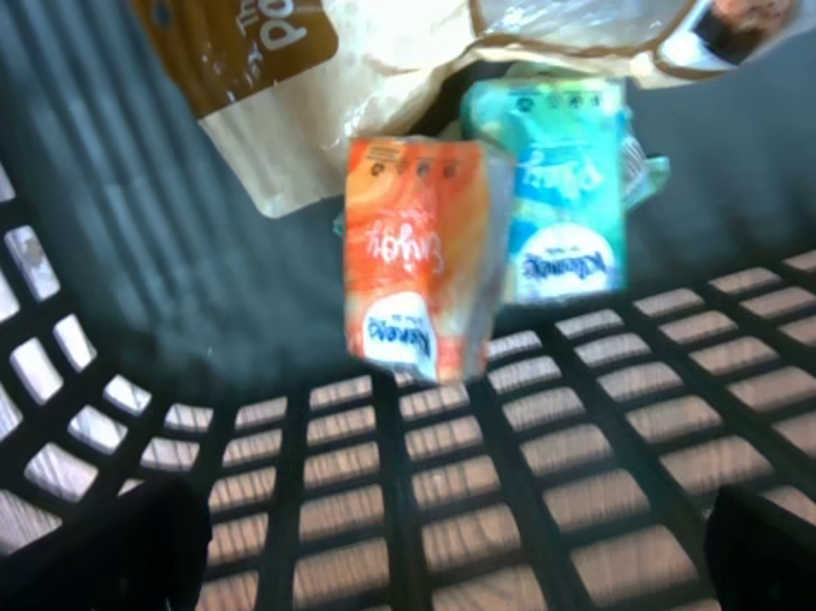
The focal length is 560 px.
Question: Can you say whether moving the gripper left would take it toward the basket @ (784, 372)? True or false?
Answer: False.

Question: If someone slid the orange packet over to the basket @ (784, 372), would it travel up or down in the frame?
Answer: Down.

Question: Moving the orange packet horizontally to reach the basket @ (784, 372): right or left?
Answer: Right.

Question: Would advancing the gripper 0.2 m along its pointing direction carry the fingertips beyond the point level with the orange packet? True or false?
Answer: True.

